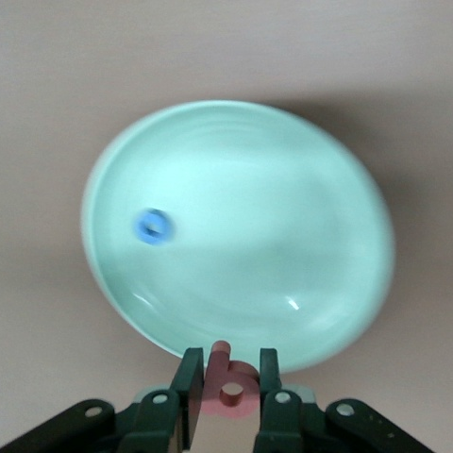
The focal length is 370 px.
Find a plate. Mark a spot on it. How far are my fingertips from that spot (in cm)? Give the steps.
Where the fingertips would meet: pixel (230, 368), depth ≈ 16.4 cm
Plate: pixel (236, 226), depth ≈ 25.3 cm
Ahead = object depth - fingertip depth = 25.3 - 16.4 = 8.9 cm
Right of the fingertips ≈ -0.1 cm
Down from the fingertips ≈ -6.5 cm
Total distance = √(ahead² + right² + down²) = √(8.9² + (-0.1)² + (-6.5)²) = 11.0 cm
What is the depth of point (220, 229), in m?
0.256
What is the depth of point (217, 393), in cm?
14.7
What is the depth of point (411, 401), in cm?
30.4
